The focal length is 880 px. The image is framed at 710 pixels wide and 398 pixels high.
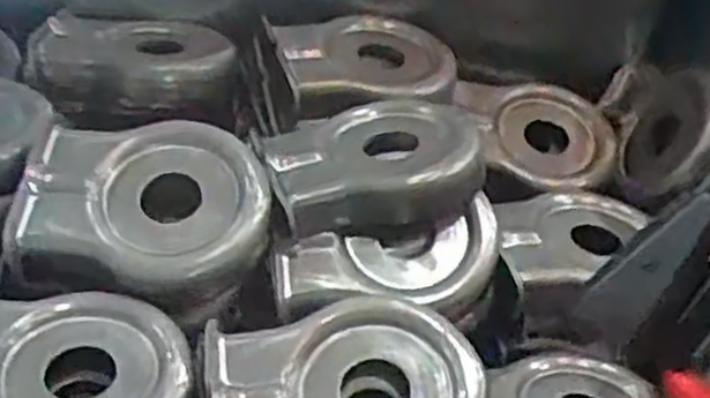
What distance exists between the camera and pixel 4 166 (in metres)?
0.466

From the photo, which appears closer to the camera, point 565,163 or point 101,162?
point 101,162

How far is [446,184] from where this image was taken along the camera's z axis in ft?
1.544

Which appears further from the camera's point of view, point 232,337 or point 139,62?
point 139,62

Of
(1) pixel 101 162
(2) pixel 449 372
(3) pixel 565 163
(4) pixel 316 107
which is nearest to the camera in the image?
(2) pixel 449 372

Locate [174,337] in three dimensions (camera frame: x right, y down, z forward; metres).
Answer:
(-0.084, 0.065, 0.410)

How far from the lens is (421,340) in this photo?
1.343ft

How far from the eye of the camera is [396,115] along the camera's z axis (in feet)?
1.708

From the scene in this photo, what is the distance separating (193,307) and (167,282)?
18 mm

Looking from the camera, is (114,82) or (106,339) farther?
(114,82)

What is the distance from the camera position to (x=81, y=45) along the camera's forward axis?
54.6 centimetres

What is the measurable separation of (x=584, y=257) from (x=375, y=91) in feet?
0.518

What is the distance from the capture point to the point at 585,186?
1.899 feet

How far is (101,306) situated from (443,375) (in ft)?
0.538

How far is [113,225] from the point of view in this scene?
1.414 ft

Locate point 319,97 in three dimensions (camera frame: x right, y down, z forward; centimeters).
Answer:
(-2.2, -6.2, 53.7)

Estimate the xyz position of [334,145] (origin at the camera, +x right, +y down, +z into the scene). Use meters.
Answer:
(-0.012, -0.030, 0.501)

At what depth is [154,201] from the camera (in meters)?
0.443

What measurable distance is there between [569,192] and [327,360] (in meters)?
0.236

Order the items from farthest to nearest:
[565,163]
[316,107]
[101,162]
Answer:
[565,163] > [316,107] > [101,162]

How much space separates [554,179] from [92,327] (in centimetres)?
31.8

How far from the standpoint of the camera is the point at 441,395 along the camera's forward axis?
0.395 metres

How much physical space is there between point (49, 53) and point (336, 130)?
0.179 meters
